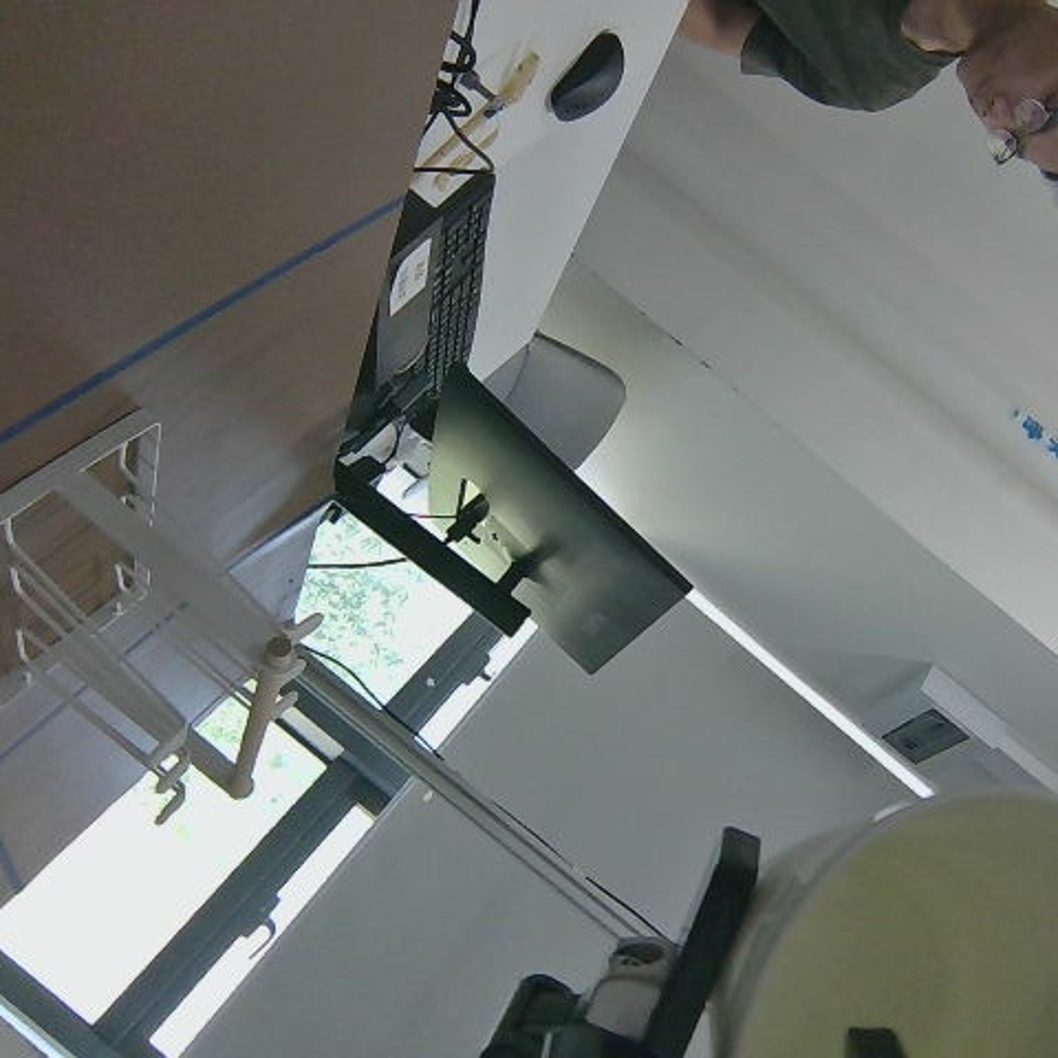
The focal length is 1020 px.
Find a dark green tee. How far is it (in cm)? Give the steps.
Location: (845, 54)
Edge pixels: (743, 55), (942, 55)
Size in the image = 942 - 743 = 199 px
Physical size: about 28.2 cm
Depth = focal length * physical size / size in the image = 1020 * 28.2 / 199 = 144.5 cm
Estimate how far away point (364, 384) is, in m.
1.068
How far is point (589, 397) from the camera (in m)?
2.349
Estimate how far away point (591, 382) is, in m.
2.317
